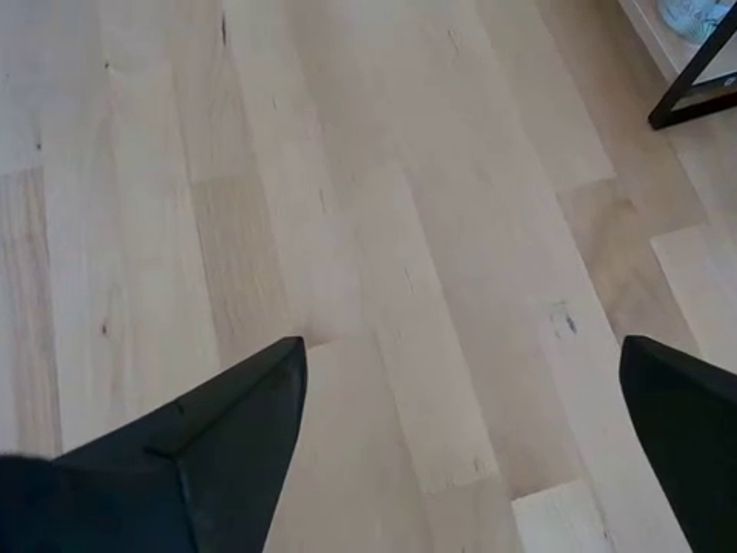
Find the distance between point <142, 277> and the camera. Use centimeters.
About 33.0 cm
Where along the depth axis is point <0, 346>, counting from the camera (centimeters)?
About 32.3 cm
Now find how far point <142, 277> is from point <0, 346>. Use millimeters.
About 90 mm
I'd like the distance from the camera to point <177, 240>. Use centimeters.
About 33.6 cm
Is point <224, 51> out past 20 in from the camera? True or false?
False
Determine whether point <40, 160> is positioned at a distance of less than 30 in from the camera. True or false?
True
